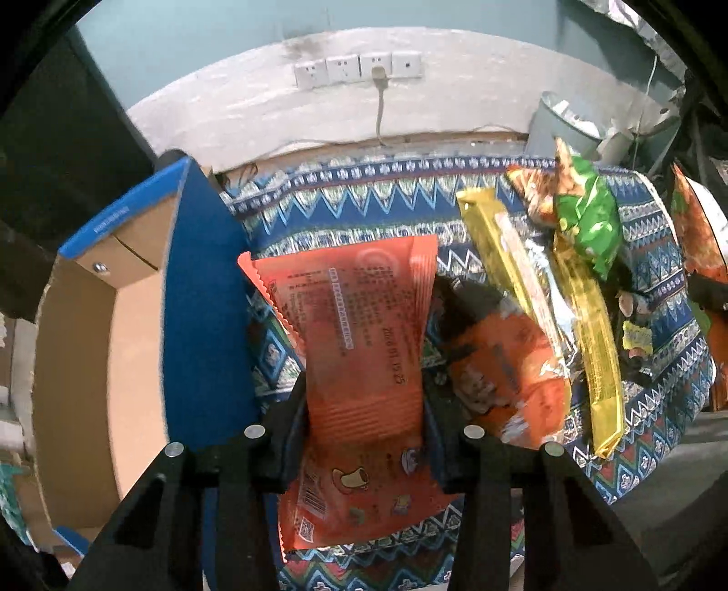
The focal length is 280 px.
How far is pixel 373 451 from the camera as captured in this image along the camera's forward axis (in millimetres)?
88

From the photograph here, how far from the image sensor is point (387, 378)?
9.4 centimetres

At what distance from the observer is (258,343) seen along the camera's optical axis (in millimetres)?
215

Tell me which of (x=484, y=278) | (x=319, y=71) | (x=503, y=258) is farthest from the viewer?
(x=319, y=71)

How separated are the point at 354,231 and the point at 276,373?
0.449ft

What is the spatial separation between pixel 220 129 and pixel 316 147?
1.019 feet

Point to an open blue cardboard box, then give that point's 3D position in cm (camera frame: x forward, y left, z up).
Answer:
(200, 296), at (15.2, 10.0, 0.6)

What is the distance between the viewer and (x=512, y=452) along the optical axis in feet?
0.220

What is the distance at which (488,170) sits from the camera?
25.8 centimetres

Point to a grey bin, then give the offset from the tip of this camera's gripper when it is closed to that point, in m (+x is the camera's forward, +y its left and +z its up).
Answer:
(564, 123), offset (0.342, -0.540, 0.523)

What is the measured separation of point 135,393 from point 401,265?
0.997 feet

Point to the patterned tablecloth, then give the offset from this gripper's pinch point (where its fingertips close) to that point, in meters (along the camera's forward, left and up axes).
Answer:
(346, 200), offset (0.119, 0.015, 0.134)

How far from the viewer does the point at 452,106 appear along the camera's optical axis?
665mm

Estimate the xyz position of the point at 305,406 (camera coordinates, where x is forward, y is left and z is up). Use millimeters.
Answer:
(89, 19, -34)

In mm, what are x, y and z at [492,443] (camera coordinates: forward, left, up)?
(68, -38, -40)

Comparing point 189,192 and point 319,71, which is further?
point 319,71

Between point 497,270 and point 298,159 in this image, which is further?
point 298,159

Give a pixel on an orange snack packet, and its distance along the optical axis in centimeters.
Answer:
(360, 328), 10.1 centimeters

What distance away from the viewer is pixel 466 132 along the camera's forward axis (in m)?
0.766

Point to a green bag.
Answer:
[587, 218]

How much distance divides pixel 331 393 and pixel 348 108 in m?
0.822

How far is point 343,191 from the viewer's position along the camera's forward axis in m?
0.252
